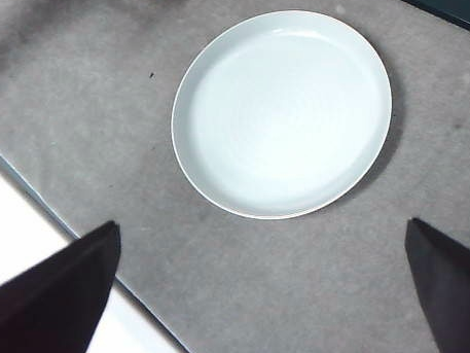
Prompt: Question for the scene: gripper goes 20 centimetres ahead in its facing direction — is the plate at (281, 112) still beyond it? (Y/N)
Response: Y

Prompt: On which side, left or right, of the fingers is the plate at (281, 112)?
Response: right

